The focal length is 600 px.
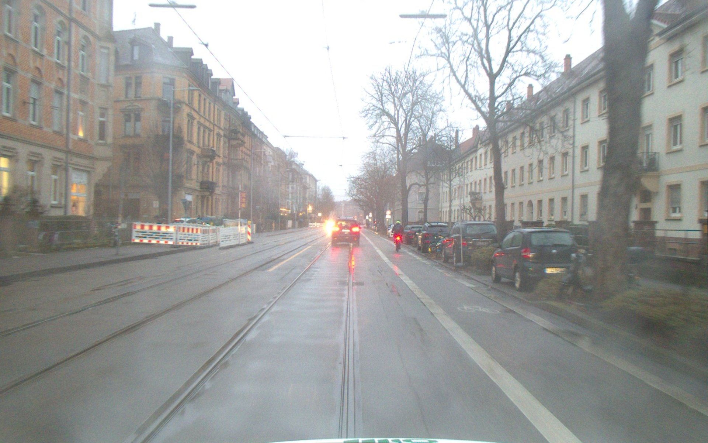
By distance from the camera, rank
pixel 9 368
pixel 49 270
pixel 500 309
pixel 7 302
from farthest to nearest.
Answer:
pixel 49 270 → pixel 500 309 → pixel 7 302 → pixel 9 368

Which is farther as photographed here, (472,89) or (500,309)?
(472,89)

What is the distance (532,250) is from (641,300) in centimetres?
568

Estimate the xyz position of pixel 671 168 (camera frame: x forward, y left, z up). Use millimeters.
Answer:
(28112, -14706, 2215)

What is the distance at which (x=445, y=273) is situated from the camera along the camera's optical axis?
68.0ft

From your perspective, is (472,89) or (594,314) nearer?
(594,314)

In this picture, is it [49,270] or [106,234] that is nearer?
[49,270]

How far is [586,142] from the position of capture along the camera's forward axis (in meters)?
38.3

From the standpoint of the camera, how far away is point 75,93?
117ft

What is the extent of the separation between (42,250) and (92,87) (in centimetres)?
1994

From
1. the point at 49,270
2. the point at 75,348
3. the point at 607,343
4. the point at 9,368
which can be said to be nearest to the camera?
the point at 9,368

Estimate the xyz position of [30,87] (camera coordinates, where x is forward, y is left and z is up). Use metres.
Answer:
(31.23, 17.25, 6.53)

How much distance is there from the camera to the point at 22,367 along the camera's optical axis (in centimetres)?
602

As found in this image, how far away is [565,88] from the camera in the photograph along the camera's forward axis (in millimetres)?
20297

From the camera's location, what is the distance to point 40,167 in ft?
107

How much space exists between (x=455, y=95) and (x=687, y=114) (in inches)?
533

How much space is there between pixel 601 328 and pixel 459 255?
535 inches

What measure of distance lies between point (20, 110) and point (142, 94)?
93.6ft

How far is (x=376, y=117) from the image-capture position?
164 feet

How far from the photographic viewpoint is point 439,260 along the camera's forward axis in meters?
28.6

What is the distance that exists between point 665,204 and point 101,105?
34287 mm

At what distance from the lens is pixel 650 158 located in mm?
30664

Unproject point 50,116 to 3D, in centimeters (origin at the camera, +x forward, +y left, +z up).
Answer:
(3315, 1722, 538)
